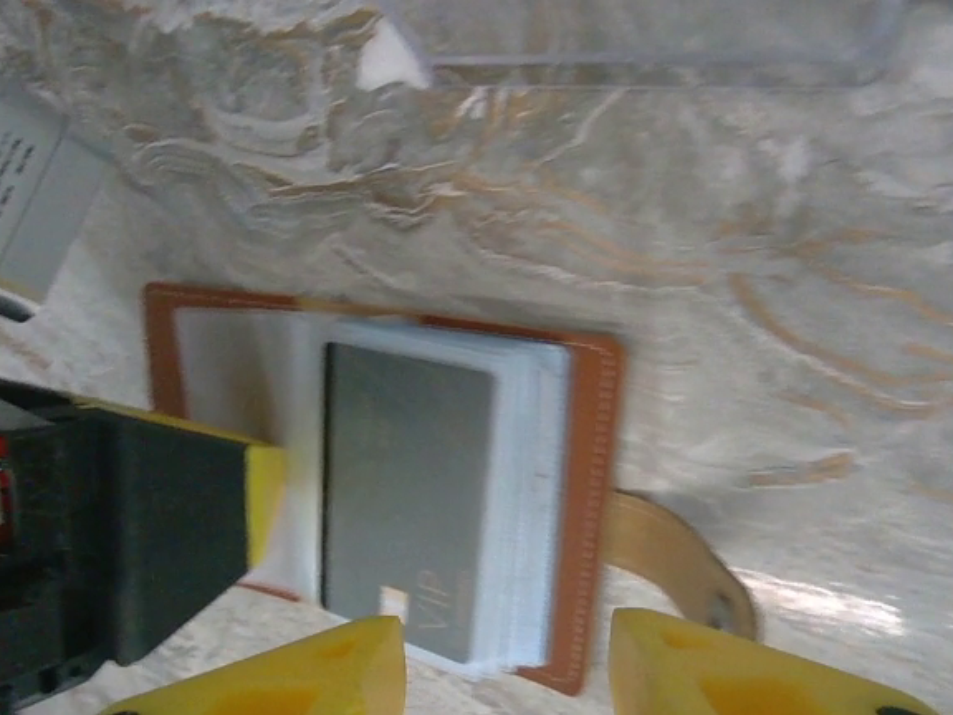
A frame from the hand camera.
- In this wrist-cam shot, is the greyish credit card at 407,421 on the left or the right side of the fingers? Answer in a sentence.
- To center on the greyish credit card at 407,421, the arm must translate left.
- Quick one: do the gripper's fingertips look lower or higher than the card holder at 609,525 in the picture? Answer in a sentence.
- The gripper's fingertips are lower in the picture.
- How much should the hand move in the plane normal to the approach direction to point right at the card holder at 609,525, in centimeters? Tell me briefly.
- Shift 2.8 cm to the right and 3.3 cm down.
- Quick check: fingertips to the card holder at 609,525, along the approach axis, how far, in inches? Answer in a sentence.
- For the fingertips to be even with the card holder at 609,525, the arm must advance 2.9 in.
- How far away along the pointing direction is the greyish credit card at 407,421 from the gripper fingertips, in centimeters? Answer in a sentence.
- The greyish credit card at 407,421 lies ahead of the gripper tips, along the gripper axis, by 8.7 cm.
